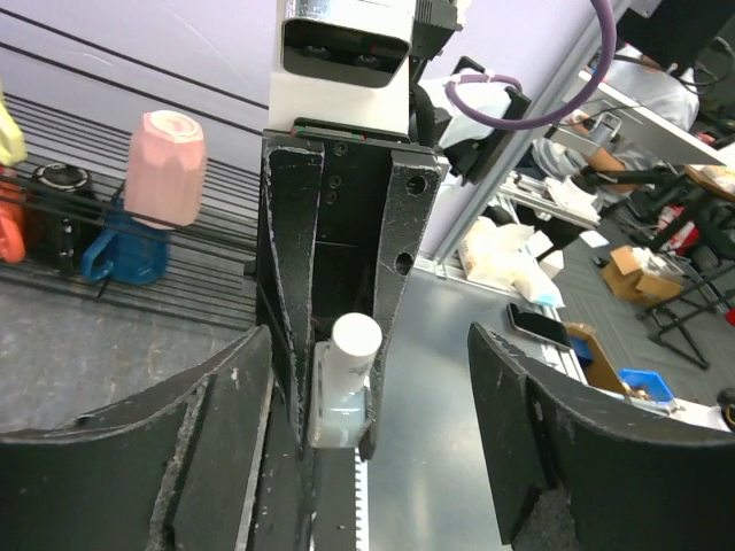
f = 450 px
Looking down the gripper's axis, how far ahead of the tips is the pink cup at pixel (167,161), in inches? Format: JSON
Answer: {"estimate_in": 12.0}
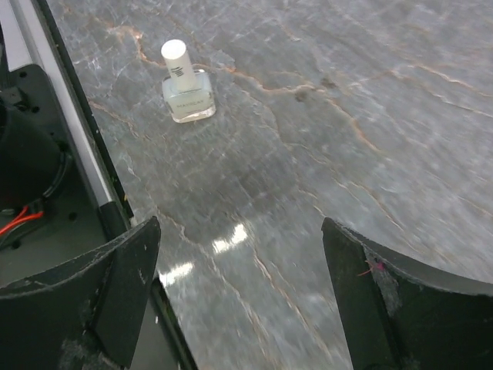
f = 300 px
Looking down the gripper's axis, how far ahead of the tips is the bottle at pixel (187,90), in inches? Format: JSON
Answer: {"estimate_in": 4.2}
